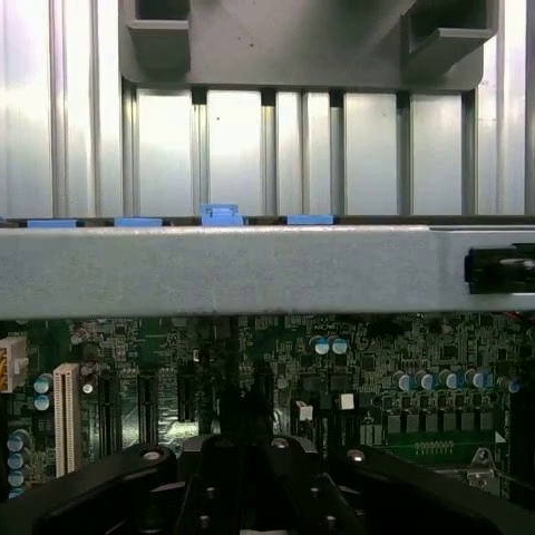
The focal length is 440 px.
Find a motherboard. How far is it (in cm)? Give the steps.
Position in the image: (419, 387)
Opposite edges: (8, 408), (515, 392)
Apparent span = √((515 - 8)² + (408 - 392)²) = 507 px
True span ≈ 27.2 cm
Distance from the camera = focal length · true span / apparent span = 440 · 27.2 / 507 = 23.6 cm
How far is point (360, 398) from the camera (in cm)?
22.6
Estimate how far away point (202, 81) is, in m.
0.243
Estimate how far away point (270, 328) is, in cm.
23.5
